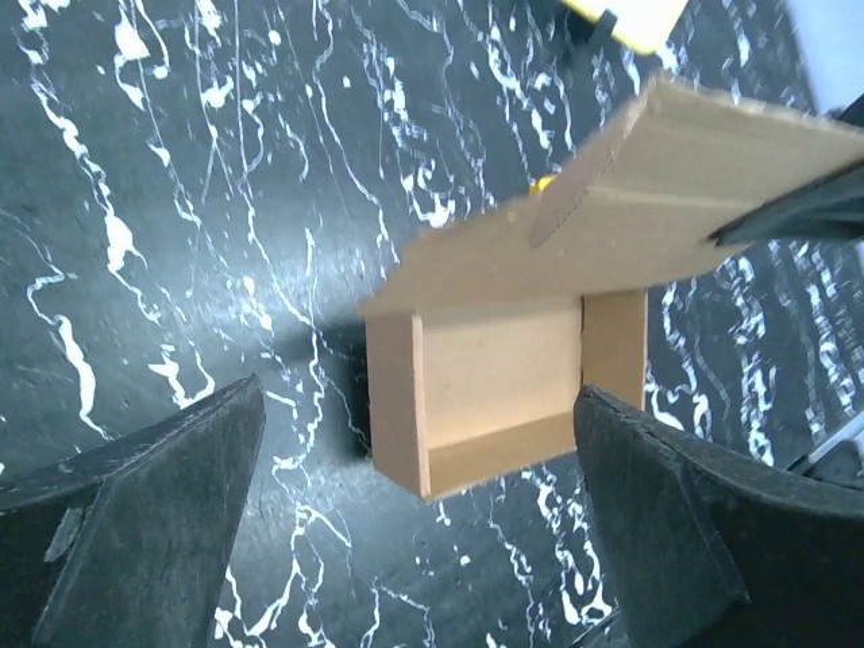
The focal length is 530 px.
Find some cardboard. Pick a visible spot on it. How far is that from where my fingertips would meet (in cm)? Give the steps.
Where the fingertips would meet: at (415, 395), depth ≈ 14.9 cm
Cardboard: at (483, 405), depth ≈ 33.9 cm
Ahead = object depth - fingertip depth = 33.9 - 14.9 = 19.0 cm
Right of the fingertips ≈ 4.1 cm
Down from the fingertips ≈ 3.1 cm
Total distance = √(ahead² + right² + down²) = √(19.0² + 4.1² + 3.1²) = 19.7 cm
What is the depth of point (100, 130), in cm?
27.2
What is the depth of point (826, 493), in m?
0.07
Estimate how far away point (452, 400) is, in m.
0.33
